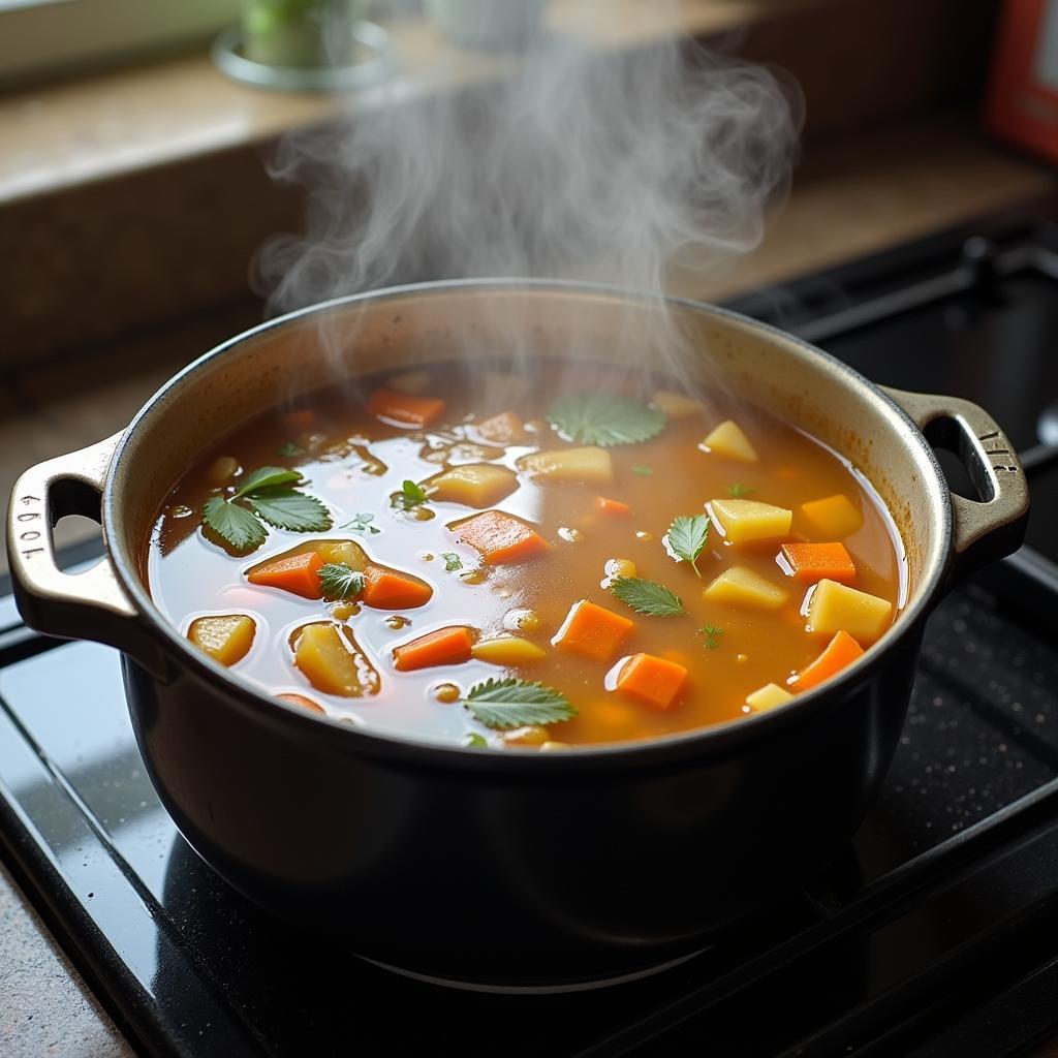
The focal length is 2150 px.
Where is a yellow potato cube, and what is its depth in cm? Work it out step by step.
Position in the image: (570, 465)
Edges: (519, 464), (613, 466)
Size in pixels = sqrt((613 - 519)^2 + (466 - 464)^2) = 94 px
Physical size ≈ 3.1 cm
Depth = focal length * physical size / size in pixels = 2150 * 3.1 / 94 = 70.9 cm
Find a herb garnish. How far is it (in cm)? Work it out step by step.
Position in the image: (266, 507)
Edges: (203, 519), (318, 500)
Size in pixels = sqrt((318 - 203)^2 + (519 - 500)^2) = 117 px
Physical size ≈ 3.7 cm
Depth = focal length * physical size / size in pixels = 2150 * 3.7 / 117 = 68.0 cm
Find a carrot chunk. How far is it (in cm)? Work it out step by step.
Position in the image: (500, 537)
Edges: (448, 526), (549, 549)
Size in pixels = sqrt((549 - 448)^2 + (549 - 526)^2) = 104 px
Physical size ≈ 3.2 cm
Depth = focal length * physical size / size in pixels = 2150 * 3.2 / 104 = 66.2 cm
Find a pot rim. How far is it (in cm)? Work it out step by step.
Position in the image: (533, 759)
Edges: (115, 563), (939, 588)
Size in pixels = sqrt((939 - 115)^2 + (588 - 563)^2) = 824 px
Physical size ≈ 20.6 cm
Depth = focal length * physical size / size in pixels = 2150 * 20.6 / 824 = 53.8 cm
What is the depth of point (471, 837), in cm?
53.3
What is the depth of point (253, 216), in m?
0.930
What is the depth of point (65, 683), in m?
0.691
